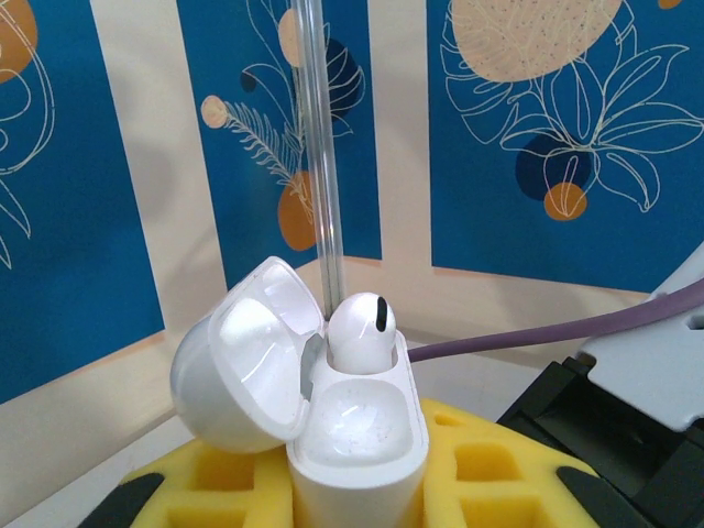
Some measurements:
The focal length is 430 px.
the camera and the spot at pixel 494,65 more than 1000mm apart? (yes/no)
No.
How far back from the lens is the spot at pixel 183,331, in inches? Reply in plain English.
The distance between the lens and the spot at pixel 183,331 is 26.7in.
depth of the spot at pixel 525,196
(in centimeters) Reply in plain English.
From where the picture was taken, the spot at pixel 525,196 is about 70.3cm away.
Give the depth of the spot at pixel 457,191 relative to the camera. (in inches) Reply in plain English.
From the viewpoint of this photo, the spot at pixel 457,191 is 30.1in away.
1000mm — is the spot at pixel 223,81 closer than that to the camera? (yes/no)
Yes.
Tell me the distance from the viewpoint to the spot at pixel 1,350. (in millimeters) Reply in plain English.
The camera sees the spot at pixel 1,350 at a depth of 483mm.
